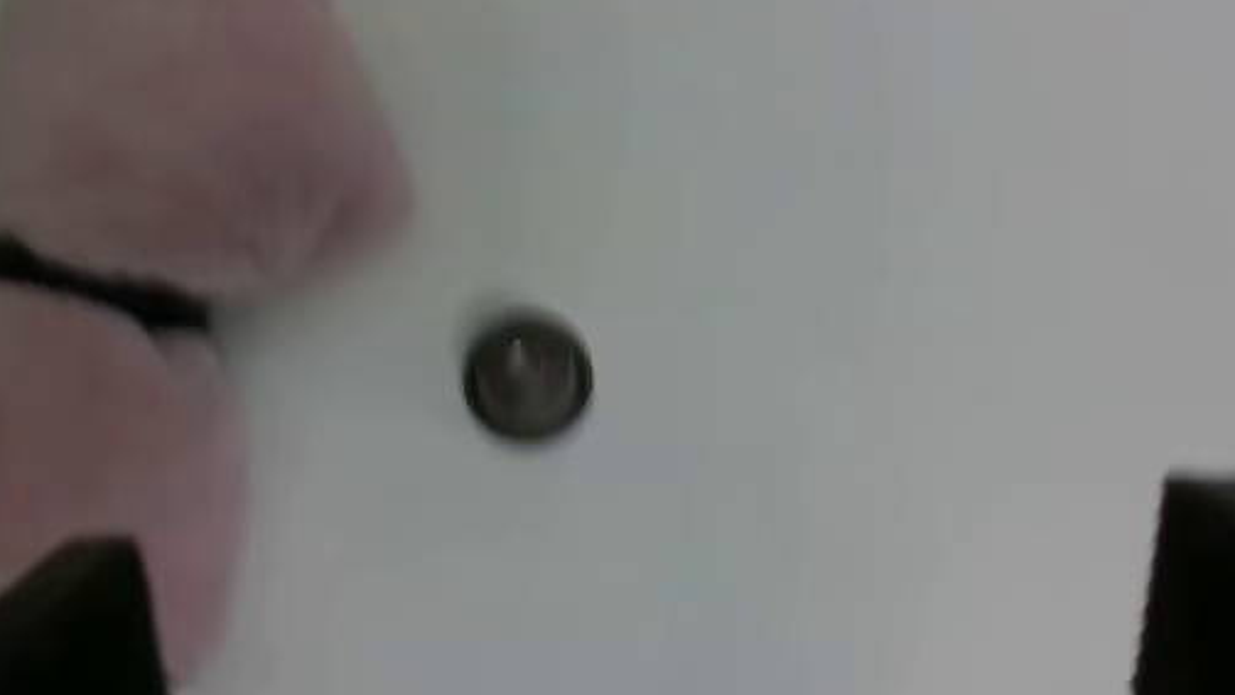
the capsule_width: 35 millimeters.
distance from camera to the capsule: 403 millimeters.
